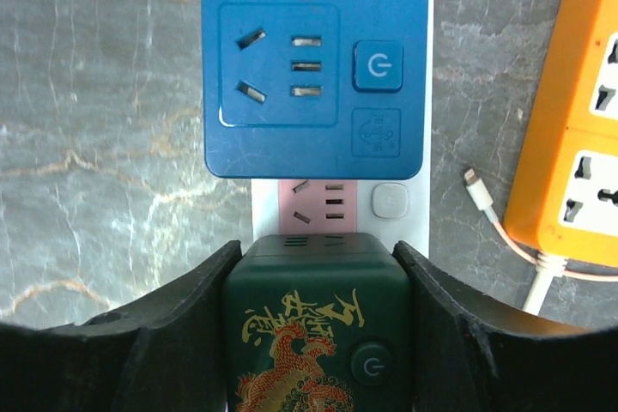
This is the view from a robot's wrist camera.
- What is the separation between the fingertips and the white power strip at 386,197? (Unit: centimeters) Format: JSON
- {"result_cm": 3.6}
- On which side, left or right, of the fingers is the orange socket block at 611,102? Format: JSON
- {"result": "right"}
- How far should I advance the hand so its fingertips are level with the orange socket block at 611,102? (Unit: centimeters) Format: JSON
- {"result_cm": 5.3}
